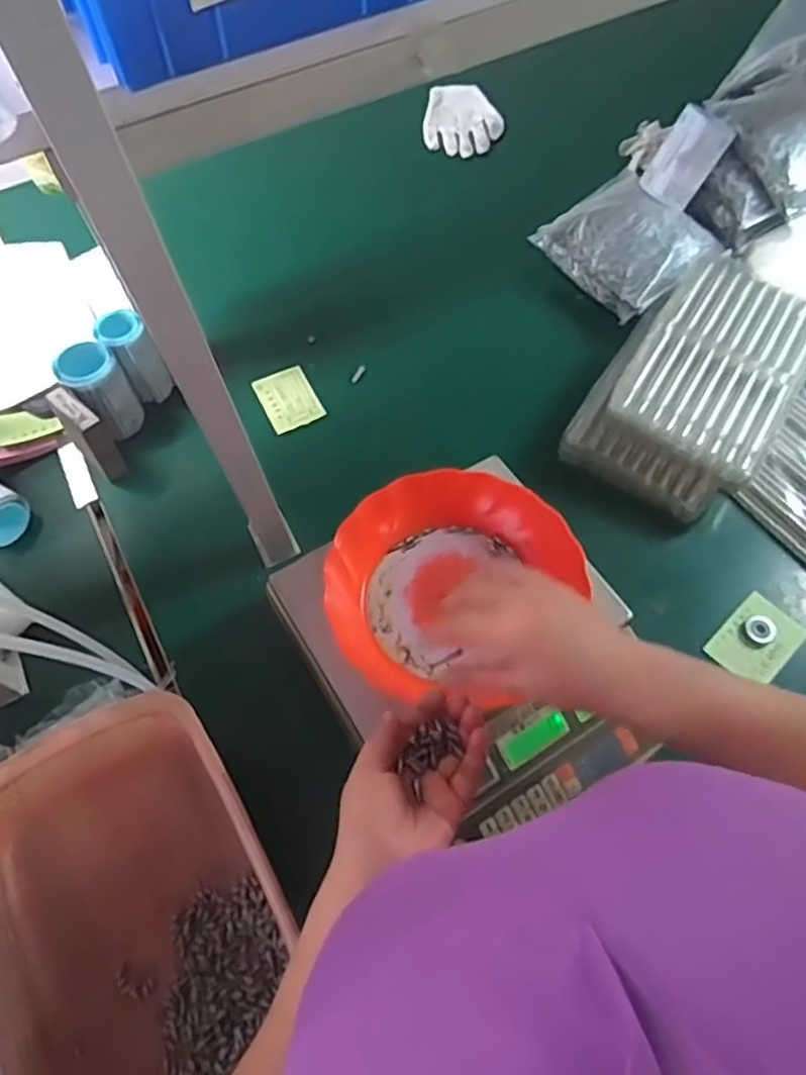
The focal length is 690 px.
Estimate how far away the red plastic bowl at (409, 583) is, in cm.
57.7
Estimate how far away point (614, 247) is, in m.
0.879
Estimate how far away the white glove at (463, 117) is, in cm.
111.3
